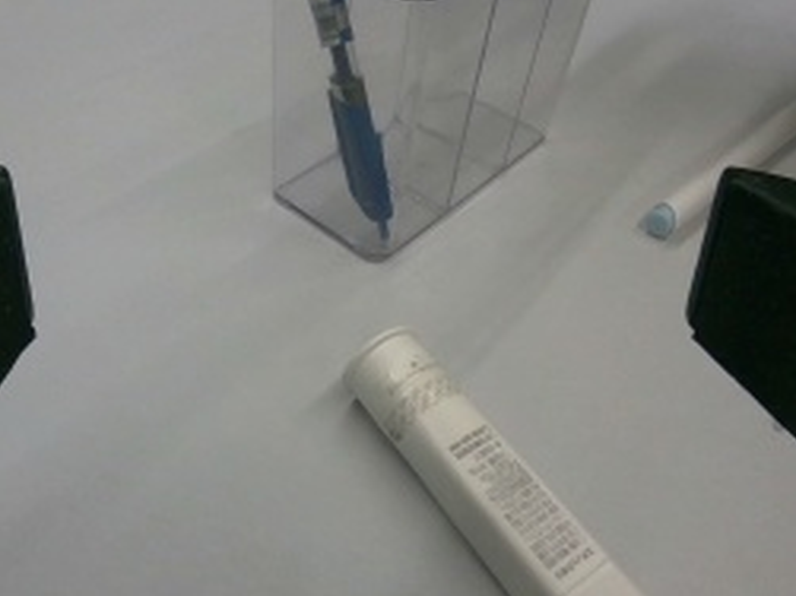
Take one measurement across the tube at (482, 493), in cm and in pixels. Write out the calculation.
Real size ≈ 2.4 cm
Opposite edges: (450, 522), (521, 459)
Apparent size = √((521 − 450)² + (522 − 459)²) = 95 px
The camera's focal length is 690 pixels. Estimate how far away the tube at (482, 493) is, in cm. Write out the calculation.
Distance = focal length × real size ÷ apparent size = 690 × 2.4 ÷ 95 = 17.4 cm
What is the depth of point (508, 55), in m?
0.245
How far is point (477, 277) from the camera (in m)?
0.255
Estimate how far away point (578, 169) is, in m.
0.308
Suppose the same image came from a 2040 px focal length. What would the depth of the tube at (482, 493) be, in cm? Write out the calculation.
Distance = focal length × real size ÷ apparent size = 2040 × 2.4 ÷ 95 = 51.5 cm
